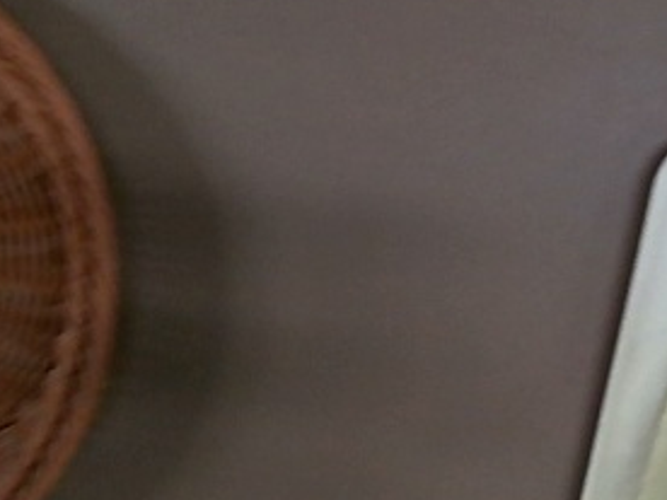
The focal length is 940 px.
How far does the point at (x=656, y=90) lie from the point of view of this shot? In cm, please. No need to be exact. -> 41 cm
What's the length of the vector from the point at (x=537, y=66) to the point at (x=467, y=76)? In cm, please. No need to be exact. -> 3 cm
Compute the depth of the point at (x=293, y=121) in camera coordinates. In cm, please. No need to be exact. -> 43 cm
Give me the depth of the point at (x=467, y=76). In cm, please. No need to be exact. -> 42 cm
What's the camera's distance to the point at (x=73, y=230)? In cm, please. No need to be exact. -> 40 cm
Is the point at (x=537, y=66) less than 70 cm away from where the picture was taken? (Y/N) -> Y
